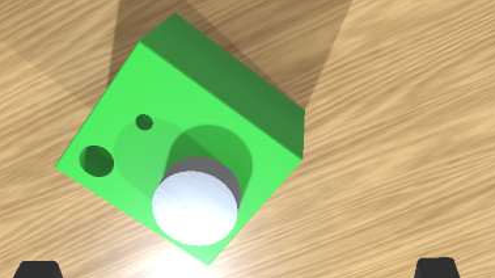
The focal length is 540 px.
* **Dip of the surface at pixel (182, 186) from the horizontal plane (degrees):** 0
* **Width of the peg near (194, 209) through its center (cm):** 3.1
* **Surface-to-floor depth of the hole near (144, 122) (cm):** 0.7
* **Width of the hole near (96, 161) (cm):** 1.3
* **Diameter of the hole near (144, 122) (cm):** 0.6
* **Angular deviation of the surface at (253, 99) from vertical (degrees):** 0
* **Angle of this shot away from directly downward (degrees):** 24
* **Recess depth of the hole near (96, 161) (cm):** 1.6
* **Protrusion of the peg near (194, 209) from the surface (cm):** 1.2
